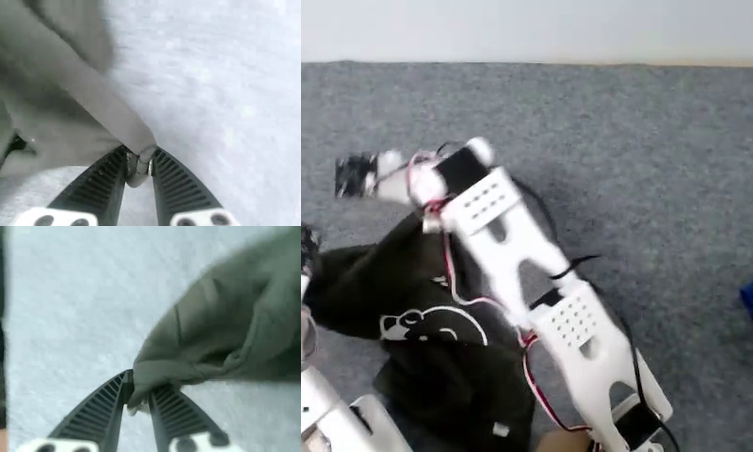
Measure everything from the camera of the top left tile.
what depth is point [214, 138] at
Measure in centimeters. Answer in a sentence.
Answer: The distance between the camera and point [214, 138] comes out to 22 centimeters.
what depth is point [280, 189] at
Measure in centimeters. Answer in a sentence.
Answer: The distance between the camera and point [280, 189] comes out to 26 centimeters.
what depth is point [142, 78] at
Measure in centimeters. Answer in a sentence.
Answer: The distance between the camera and point [142, 78] comes out to 19 centimeters.
